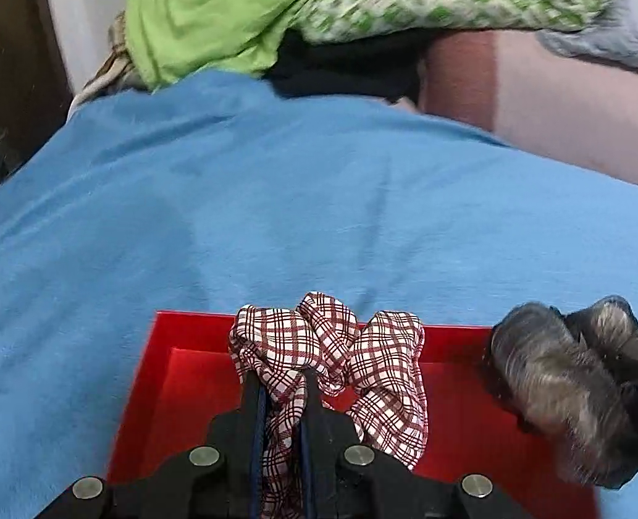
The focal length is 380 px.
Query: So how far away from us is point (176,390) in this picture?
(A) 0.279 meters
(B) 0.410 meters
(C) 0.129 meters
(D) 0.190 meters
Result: D
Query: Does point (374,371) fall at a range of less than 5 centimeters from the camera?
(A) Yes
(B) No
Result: B
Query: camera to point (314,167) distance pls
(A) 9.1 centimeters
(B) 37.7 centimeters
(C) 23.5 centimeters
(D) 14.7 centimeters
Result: B
